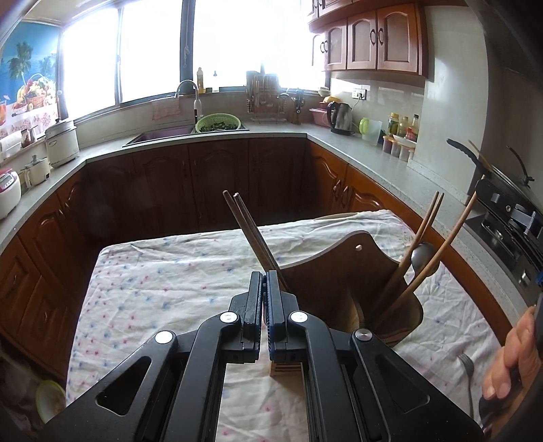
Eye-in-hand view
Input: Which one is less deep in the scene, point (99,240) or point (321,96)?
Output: Point (99,240)
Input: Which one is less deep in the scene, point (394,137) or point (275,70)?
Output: Point (394,137)
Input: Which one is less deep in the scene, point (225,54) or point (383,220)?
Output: Point (383,220)
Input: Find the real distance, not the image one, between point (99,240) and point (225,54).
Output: ~5.9 feet
